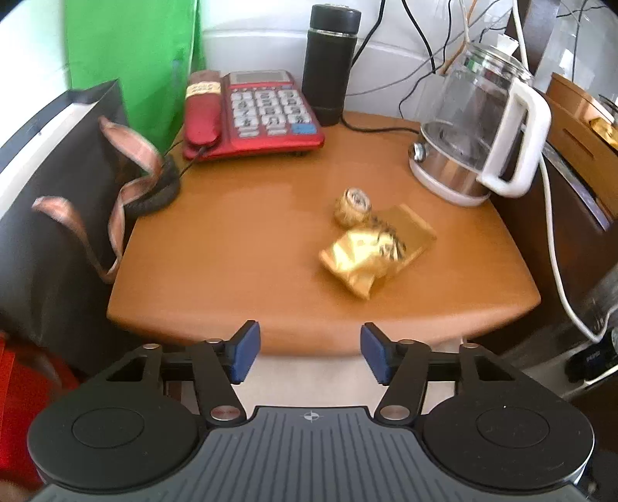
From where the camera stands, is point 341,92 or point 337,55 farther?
point 341,92

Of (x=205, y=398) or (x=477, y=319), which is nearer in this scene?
(x=205, y=398)

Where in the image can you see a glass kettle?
[479,135]

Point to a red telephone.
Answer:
(255,116)

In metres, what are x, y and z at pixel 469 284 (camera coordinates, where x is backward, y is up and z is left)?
(-0.271, -0.029, -0.169)

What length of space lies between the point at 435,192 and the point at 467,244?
0.085m

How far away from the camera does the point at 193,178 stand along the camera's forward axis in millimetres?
317

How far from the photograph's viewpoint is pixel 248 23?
37.0 cm

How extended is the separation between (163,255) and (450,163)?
337 mm

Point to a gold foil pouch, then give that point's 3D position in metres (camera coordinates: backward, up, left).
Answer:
(371,251), at (-0.252, 0.005, -0.055)

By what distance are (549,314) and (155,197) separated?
1.608 ft

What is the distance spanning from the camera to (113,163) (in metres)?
0.257

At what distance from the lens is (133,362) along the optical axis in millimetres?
76

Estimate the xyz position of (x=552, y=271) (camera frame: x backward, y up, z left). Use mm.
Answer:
(-252, -17, -290)

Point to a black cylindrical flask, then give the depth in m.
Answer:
(330,62), 0.345 m

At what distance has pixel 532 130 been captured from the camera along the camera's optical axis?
0.206 metres

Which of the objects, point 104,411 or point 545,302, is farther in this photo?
point 545,302

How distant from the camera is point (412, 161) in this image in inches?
14.47

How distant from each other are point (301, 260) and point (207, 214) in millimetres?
111

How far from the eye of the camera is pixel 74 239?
0.196 meters

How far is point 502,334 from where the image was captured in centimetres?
35.5
